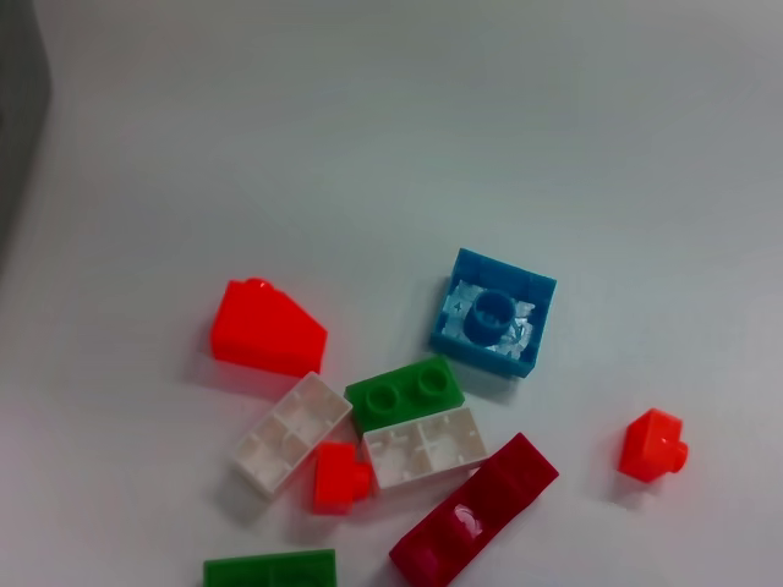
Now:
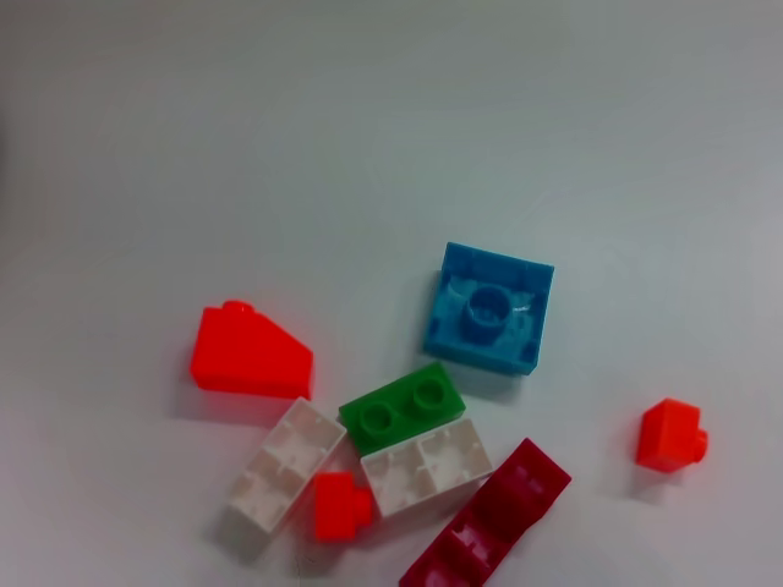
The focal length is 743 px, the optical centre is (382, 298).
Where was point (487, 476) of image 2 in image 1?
[480, 463]
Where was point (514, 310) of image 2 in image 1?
[516, 317]
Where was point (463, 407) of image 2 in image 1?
[462, 399]
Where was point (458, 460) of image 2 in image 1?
[454, 447]
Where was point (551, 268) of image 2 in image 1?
[553, 281]
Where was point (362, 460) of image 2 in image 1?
[365, 435]
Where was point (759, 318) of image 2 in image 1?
[740, 350]
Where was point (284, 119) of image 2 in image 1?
[316, 126]
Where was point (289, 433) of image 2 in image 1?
[297, 405]
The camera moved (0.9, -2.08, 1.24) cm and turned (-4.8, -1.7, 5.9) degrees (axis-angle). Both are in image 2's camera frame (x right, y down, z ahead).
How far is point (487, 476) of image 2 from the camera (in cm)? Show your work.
In image 1: (480, 463)
Lens distortion: small
With the camera's turn undone = (480, 463) rotated by (4.8, 1.7, -5.9) degrees = (514, 388)
Disparity in y = 388 - 476 = -88 px
Pixels from centre = 388 - 298 = 90 px
Depth = (focal length * move down - pixels from centre * move ahead) / disparity = (743 * (-2.08) - 90 * 1.24) / (-88) = (-1545.44 - 111.6) / (-88) = -1657.04 / (-88) = 18.8 cm
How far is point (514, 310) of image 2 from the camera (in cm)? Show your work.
In image 1: (516, 317)
Lens distortion: small
With the camera's turn undone = (516, 317) rotated by (4.8, 1.7, -5.9) degrees = (537, 240)
Disparity in y = 240 - 310 = -70 px
Pixels from centre = 240 - 298 = -58 px
Depth = (focal length * move down - pixels from centre * move ahead) / disparity = (743 * (-2.08) - (-58) * 1.24) / (-70) = (-1545.44 - (-71.92)) / (-70) = -1473.52 / (-70) = 21.1 cm
